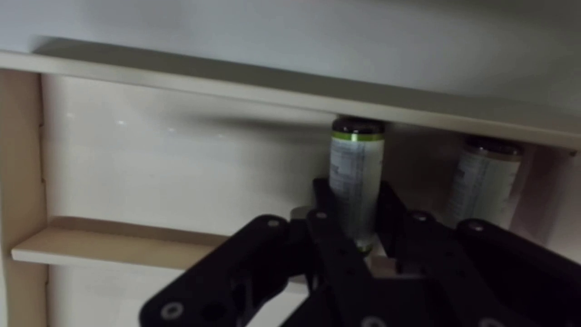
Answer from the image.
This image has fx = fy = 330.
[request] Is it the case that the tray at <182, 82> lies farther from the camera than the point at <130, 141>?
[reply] no
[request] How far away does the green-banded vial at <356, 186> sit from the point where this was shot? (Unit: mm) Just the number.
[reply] 149
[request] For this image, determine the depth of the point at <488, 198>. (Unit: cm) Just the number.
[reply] 15
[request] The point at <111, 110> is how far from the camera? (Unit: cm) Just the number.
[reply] 16
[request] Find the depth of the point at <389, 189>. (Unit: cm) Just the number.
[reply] 16
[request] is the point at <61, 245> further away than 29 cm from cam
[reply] no
